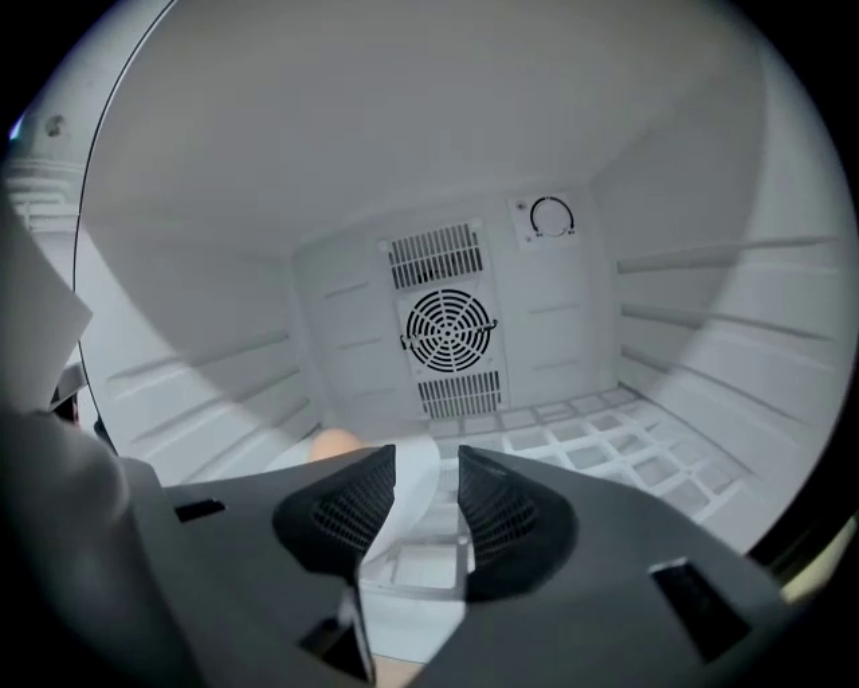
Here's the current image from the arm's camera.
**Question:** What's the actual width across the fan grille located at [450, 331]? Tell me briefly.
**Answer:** Edge to edge, the fan grille located at [450, 331] spans 0.084 meters.

